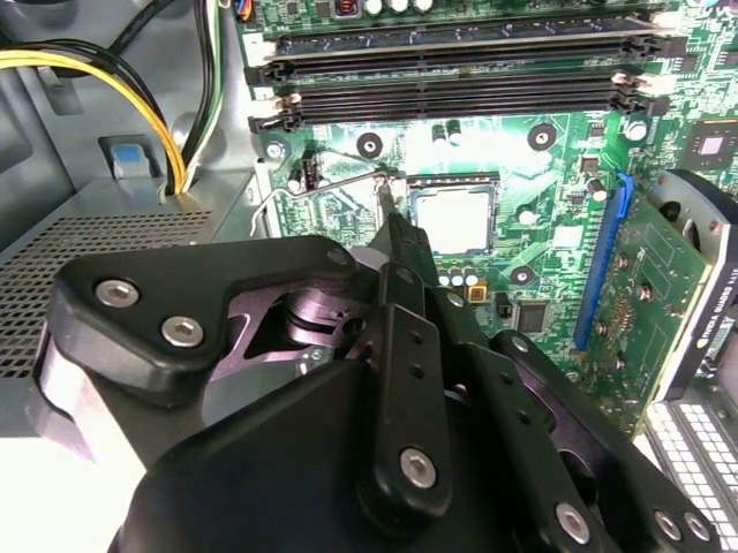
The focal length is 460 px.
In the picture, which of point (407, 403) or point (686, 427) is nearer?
point (407, 403)

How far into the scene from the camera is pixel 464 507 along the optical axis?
6.9 centimetres

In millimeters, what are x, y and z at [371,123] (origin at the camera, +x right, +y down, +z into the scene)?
(2, -66, 199)

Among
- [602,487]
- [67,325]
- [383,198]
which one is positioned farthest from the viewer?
[383,198]

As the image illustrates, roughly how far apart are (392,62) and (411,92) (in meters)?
0.014

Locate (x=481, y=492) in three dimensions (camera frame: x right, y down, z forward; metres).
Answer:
(0.018, 0.036, 0.074)

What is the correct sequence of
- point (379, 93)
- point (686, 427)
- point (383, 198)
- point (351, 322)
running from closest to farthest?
point (351, 322)
point (379, 93)
point (383, 198)
point (686, 427)

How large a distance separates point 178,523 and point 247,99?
7.53 inches

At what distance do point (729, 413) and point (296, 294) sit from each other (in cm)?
28.3

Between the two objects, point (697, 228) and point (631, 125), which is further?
point (631, 125)

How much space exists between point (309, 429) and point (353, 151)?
6.27 inches

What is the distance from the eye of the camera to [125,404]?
6.6cm

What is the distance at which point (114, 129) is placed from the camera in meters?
0.218

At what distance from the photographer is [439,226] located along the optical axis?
22.0 cm

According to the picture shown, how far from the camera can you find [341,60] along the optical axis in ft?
0.585

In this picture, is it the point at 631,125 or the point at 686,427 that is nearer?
the point at 631,125

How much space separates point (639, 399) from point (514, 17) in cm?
16.3

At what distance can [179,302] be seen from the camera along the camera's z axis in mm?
76

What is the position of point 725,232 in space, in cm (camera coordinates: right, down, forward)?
(11.5, -1.3, 14.5)

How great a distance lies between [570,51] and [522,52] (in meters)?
0.017

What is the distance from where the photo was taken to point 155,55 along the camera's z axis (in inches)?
7.75

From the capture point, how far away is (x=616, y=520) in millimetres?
83

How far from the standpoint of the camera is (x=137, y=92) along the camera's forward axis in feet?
0.525
